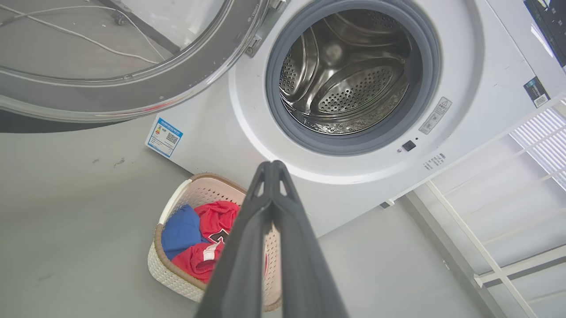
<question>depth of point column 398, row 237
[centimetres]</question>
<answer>Roughly 125.4 cm</answer>
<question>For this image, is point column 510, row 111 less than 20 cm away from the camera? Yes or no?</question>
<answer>No</answer>
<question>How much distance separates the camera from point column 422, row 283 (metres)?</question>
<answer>Roughly 1.096 m</answer>
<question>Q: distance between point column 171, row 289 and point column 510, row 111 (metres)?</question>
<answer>Roughly 0.793 m</answer>
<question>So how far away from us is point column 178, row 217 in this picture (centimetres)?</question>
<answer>Roughly 50.9 cm</answer>
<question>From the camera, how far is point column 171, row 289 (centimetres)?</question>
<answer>Roughly 45.7 cm</answer>
